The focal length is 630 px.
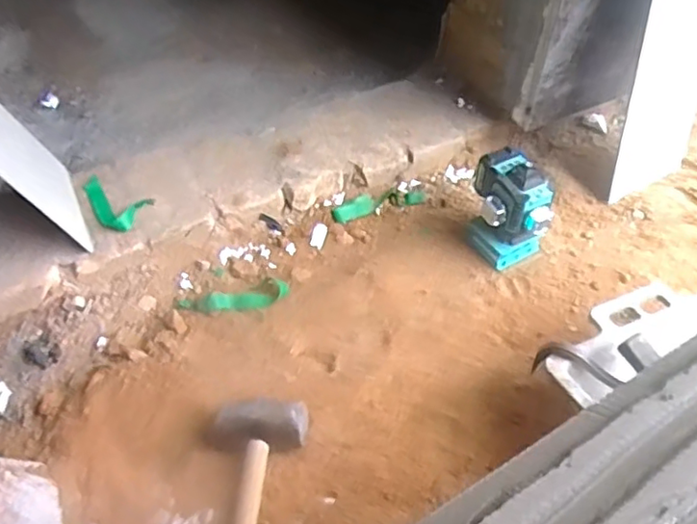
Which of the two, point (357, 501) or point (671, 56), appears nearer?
point (357, 501)

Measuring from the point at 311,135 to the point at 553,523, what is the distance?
922 millimetres

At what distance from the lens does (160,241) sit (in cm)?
101.5

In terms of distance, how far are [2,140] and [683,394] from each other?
0.955 m

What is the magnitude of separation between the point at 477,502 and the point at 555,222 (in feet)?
2.635

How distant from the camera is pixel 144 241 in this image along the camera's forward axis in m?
1.008

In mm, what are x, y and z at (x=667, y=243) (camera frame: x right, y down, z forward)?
(579, -34, 1141)

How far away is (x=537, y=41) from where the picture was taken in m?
1.108

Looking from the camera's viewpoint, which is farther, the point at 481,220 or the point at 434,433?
the point at 481,220

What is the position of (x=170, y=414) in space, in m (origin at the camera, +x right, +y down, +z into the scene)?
(-0.246, 0.211, 0.871)

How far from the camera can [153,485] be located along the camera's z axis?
2.606 ft

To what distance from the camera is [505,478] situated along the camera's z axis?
17.29 inches

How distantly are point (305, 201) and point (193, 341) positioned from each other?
0.327m

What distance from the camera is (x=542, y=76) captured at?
1.117 metres

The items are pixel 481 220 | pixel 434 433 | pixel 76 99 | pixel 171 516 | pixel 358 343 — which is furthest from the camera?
pixel 76 99

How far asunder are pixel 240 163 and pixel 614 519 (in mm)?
875

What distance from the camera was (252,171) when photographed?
3.666 ft

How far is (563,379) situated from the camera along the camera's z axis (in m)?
0.796

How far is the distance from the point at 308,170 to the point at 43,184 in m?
0.441

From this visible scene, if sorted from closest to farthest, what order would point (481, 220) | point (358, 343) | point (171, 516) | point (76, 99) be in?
point (171, 516) → point (358, 343) → point (481, 220) → point (76, 99)

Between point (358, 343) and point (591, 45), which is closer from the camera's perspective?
point (358, 343)

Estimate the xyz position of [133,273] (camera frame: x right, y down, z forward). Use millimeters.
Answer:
(-346, 18, 1013)

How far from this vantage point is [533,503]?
425mm
